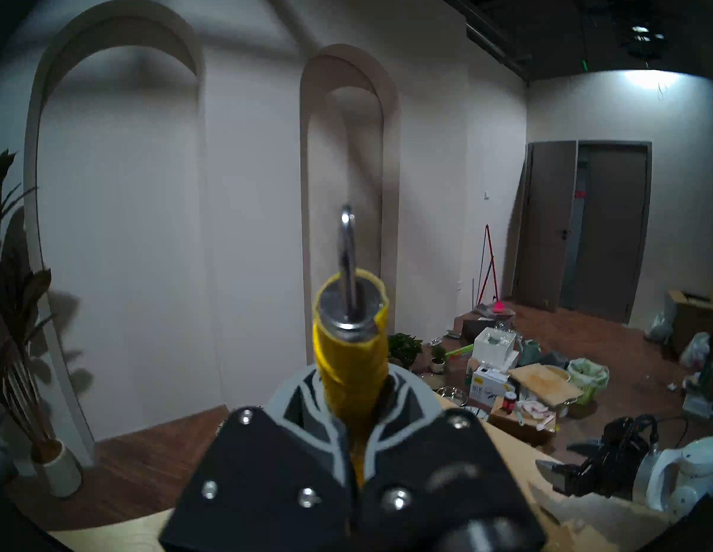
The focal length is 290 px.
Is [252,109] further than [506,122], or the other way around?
[506,122]

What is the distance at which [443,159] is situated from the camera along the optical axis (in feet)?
7.62

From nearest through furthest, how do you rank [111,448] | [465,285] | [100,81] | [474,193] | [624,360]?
[100,81], [111,448], [624,360], [474,193], [465,285]

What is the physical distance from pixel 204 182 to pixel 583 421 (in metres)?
2.54

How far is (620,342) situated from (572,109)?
2918mm

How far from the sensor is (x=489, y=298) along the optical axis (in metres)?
3.65

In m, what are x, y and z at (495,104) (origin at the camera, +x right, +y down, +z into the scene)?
(1.619, -2.002, 3.101)

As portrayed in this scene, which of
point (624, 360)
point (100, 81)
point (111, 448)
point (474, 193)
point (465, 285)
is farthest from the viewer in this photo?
point (465, 285)

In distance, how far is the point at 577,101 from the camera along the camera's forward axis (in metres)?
3.11

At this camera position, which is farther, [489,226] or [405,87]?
[489,226]

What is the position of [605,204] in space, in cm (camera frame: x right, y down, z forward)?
(304.7, -87.7, 308.9)

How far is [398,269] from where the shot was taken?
221.5 cm

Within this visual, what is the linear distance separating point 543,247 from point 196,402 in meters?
4.12

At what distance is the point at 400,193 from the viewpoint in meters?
2.08

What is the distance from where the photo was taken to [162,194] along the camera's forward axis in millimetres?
1343

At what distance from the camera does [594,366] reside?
1.71 meters

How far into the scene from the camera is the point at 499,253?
3676 mm

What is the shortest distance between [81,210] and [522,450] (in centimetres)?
183.6

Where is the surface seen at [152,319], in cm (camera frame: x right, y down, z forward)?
(-107.3, 22.6, 141.3)

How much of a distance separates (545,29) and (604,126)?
4.739 ft

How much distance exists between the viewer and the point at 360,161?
2.06 meters

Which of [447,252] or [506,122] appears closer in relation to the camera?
[447,252]

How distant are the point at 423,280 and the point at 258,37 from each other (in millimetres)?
2002
